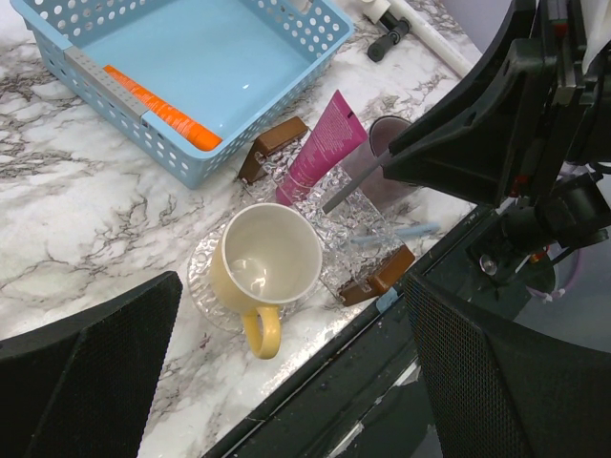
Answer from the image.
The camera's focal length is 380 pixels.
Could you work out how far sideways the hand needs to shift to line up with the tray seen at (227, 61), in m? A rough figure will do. 0.09 meters to the left to line up with the tray seen at (227, 61).
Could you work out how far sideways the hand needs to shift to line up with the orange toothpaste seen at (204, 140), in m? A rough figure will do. 0.10 meters to the left to line up with the orange toothpaste seen at (204, 140).
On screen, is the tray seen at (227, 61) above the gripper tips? Yes.
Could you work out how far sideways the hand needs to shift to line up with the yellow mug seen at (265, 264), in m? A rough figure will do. 0.04 meters to the left to line up with the yellow mug seen at (265, 264).
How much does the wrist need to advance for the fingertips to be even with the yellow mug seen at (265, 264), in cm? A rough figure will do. Close to 14 centimeters.
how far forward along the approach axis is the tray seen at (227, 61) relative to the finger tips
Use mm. 385 millimeters more.
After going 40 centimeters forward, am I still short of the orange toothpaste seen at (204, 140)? no
